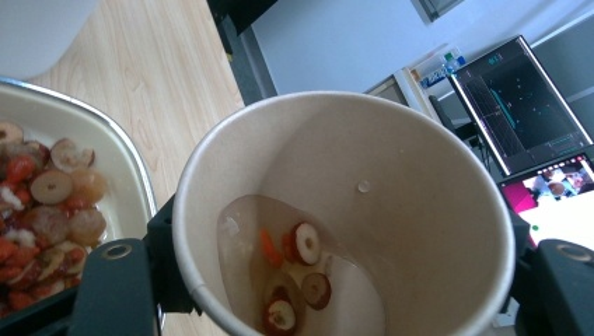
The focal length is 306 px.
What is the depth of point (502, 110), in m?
1.510
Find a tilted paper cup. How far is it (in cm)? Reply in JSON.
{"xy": [343, 210], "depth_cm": 12.8}
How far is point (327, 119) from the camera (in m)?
0.103
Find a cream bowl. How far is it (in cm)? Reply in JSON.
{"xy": [132, 174], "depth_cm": 16.2}
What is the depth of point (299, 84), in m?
1.651
